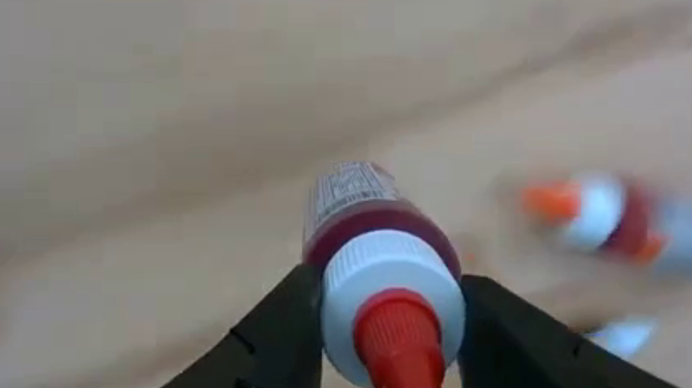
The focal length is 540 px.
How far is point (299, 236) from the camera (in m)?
0.230
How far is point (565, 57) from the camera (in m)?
0.237
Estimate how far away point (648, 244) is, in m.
0.224
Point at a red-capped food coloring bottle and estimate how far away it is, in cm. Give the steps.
Pixel: (664, 232)
Endpoints: (640, 265), (657, 194)
Span in the image = sqrt((657 - 640)^2 + (265 - 194)^2) = 73 px
Actual span: about 3.2 cm
Depth = focal length * actual span / span in the image = 540 * 3.2 / 73 = 23.7 cm
